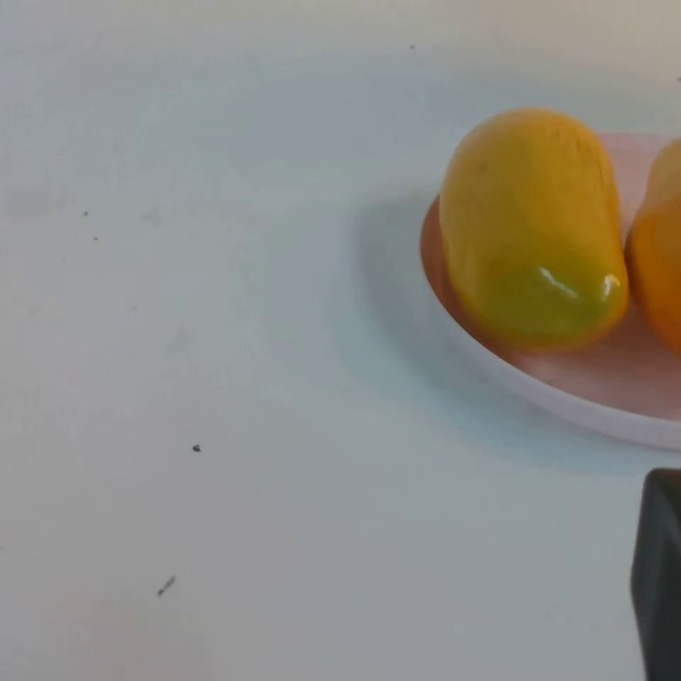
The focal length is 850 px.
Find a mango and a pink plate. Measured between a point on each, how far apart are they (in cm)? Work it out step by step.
Mango: at (529, 199), depth ≈ 28.6 cm
Pink plate: at (623, 389), depth ≈ 29.4 cm
Gap in the image plane ≈ 7.2 cm
Depth gap = 29.4 - 28.6 = 0.8 cm
Distance = √(gap in the image plane² + depth gap²) = √(7.2² + 0.8²) = 7.2 cm
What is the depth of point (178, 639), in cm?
23.6
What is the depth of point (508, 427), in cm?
28.7
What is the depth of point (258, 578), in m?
0.249
